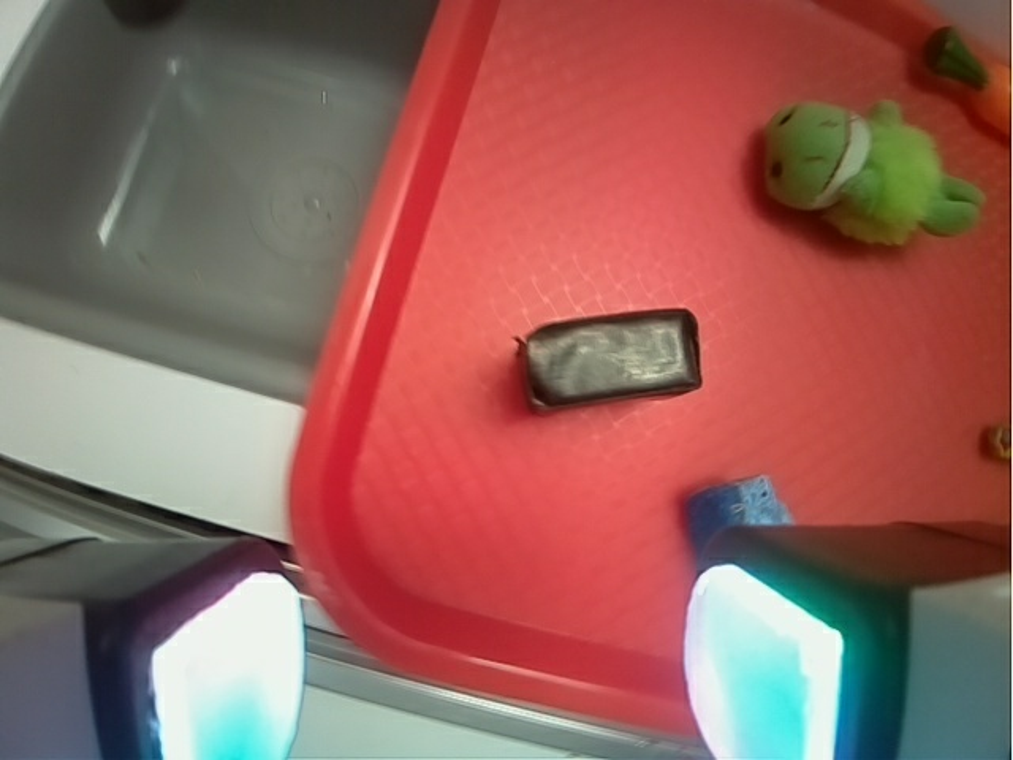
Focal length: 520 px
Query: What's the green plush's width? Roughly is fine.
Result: Maybe 0.06 metres.
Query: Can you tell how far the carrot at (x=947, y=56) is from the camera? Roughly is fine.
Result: Roughly 0.19 metres.
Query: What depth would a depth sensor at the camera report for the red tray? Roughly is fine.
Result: Depth: 0.18 metres.
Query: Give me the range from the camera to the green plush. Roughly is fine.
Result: 0.16 metres, roughly.
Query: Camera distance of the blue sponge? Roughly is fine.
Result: Depth: 0.16 metres.
